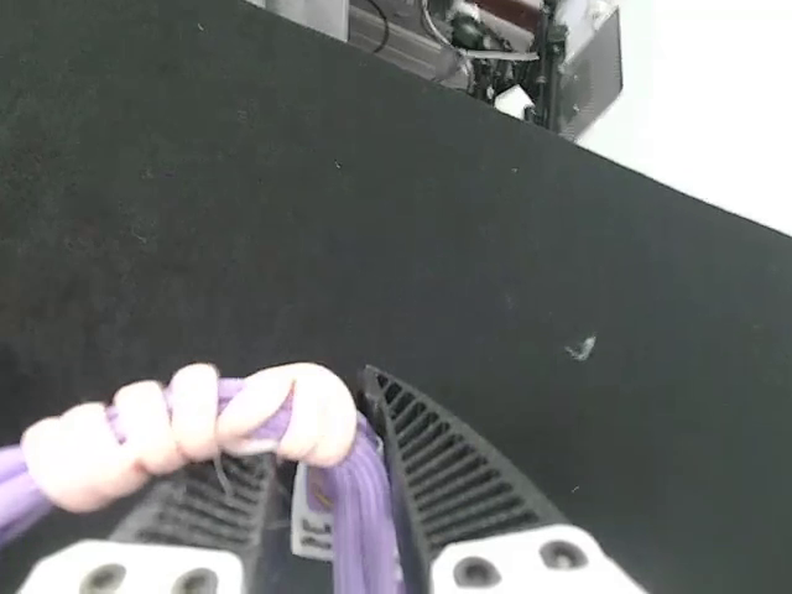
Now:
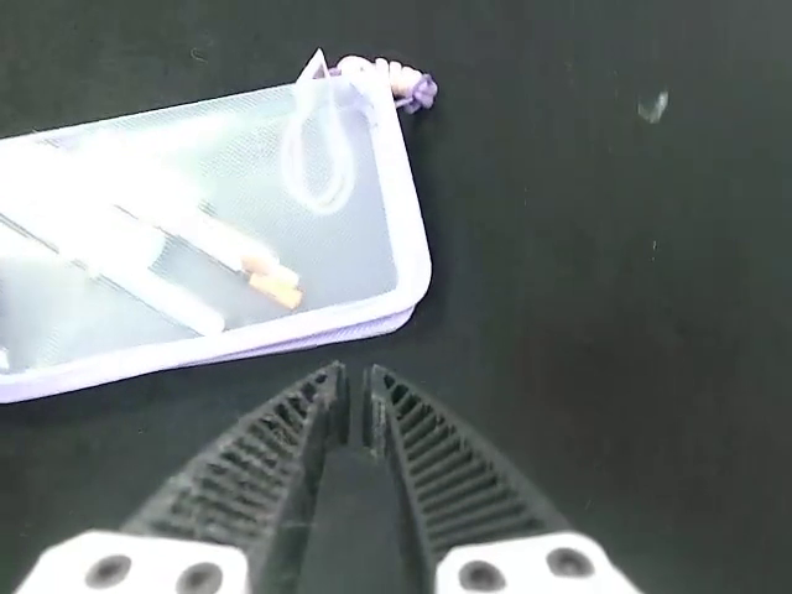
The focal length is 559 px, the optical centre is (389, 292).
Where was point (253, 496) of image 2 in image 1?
on the gripper
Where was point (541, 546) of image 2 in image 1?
on the gripper
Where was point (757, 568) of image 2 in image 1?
out of view
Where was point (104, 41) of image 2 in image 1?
[18, 197]
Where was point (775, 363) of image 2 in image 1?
out of view
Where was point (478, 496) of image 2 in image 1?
on the gripper
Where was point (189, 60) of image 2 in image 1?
[109, 232]
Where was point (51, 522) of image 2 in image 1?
out of view
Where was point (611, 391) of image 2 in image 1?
out of view
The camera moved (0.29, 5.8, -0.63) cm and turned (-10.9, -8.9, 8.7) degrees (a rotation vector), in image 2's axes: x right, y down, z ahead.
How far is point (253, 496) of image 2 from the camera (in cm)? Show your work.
In image 1: it moves with the camera, so can't triangulate
Depth ≈ 9.1 cm
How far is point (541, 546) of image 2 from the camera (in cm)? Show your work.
In image 1: it moves with the camera, so can't triangulate
Depth ≈ 7.7 cm
